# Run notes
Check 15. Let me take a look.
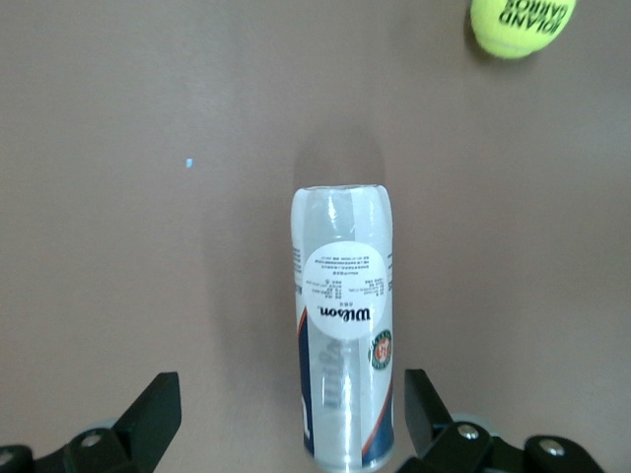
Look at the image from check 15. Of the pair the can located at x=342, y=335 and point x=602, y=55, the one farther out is point x=602, y=55.
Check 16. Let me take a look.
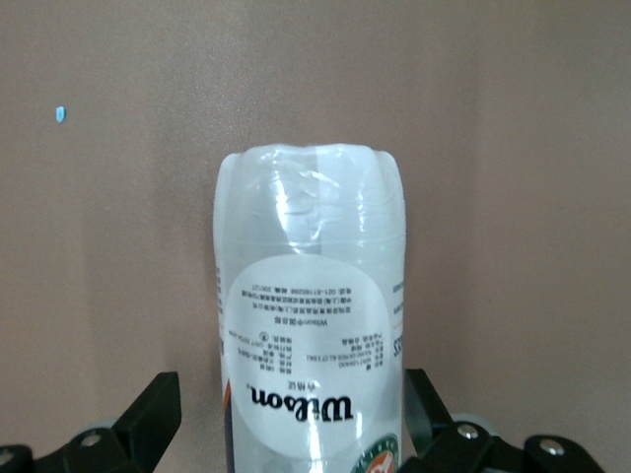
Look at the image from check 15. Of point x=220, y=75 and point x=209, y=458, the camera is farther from point x=209, y=458.
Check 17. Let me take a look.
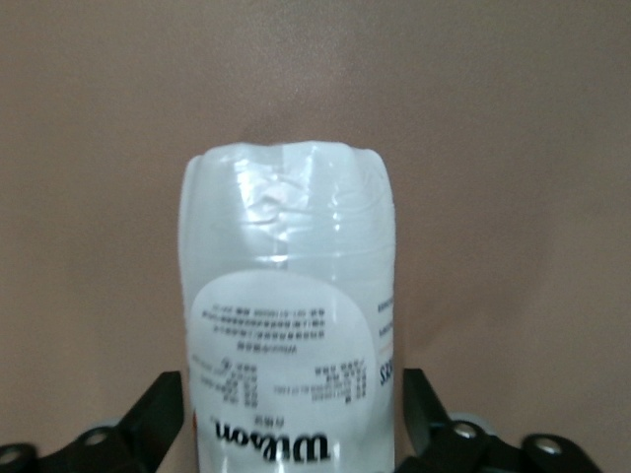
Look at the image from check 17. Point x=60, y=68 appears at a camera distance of 17.8 centimetres.
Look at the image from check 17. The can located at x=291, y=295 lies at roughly 11.5 centimetres from the camera.
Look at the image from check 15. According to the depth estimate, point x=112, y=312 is 31.2 centimetres from the camera.
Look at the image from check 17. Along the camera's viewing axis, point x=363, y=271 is 12.3 centimetres out.
